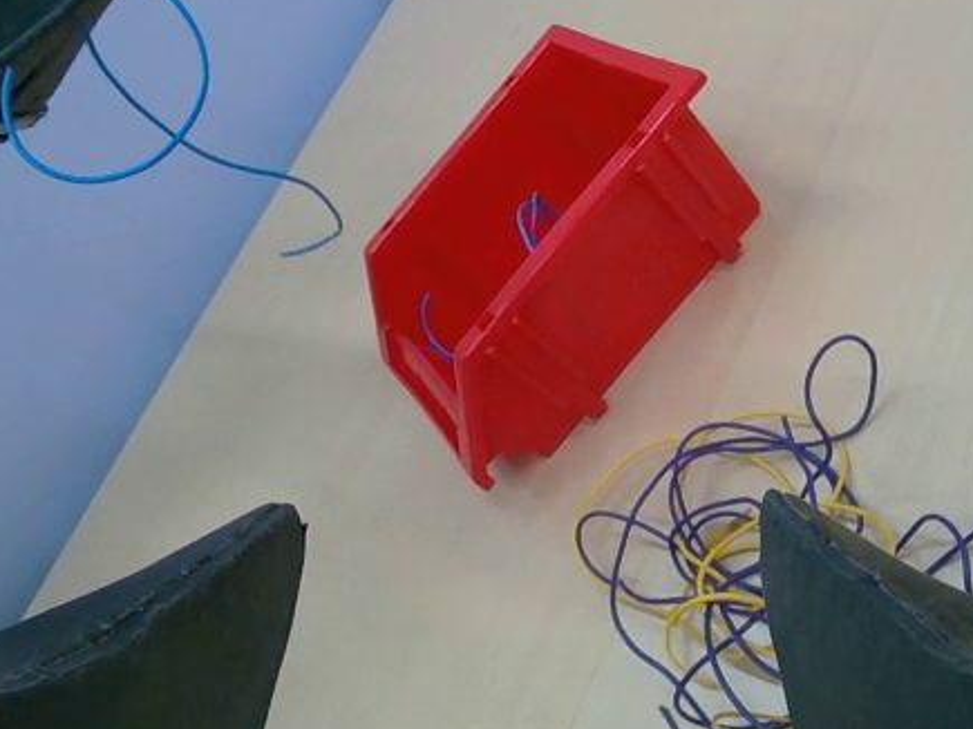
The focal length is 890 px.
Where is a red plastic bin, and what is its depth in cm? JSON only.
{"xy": [591, 128], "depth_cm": 43.7}
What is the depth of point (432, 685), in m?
0.373
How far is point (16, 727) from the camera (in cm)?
7.1
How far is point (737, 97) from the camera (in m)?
0.432
